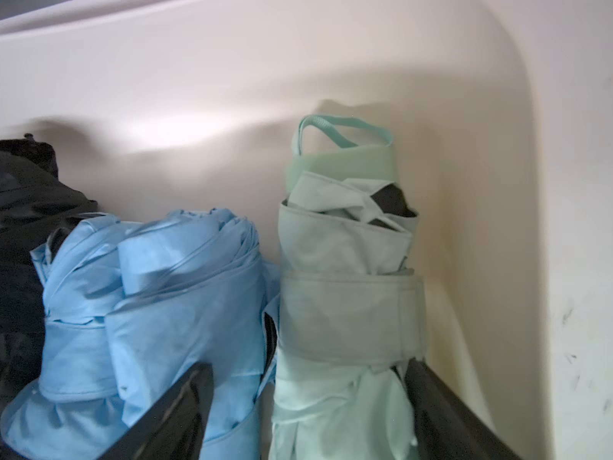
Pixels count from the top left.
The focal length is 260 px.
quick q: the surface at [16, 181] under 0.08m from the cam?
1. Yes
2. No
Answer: 2
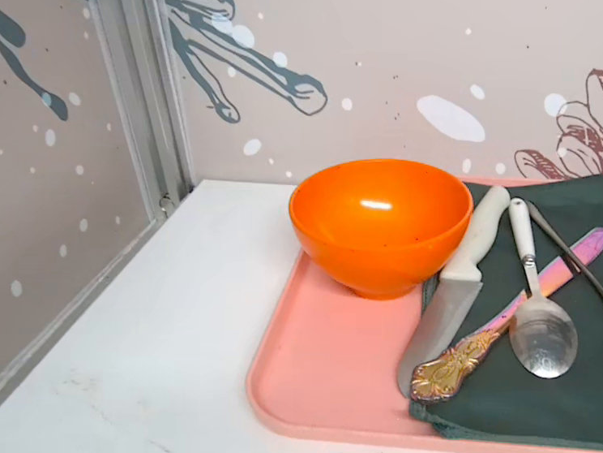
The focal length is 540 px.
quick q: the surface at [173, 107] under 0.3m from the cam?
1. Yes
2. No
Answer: 2
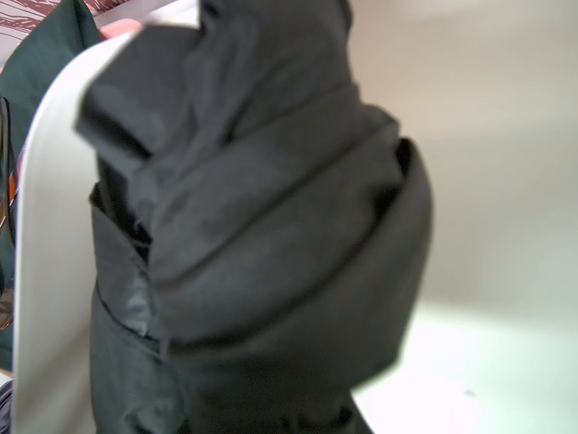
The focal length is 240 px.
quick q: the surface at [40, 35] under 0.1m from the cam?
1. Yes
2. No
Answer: 2
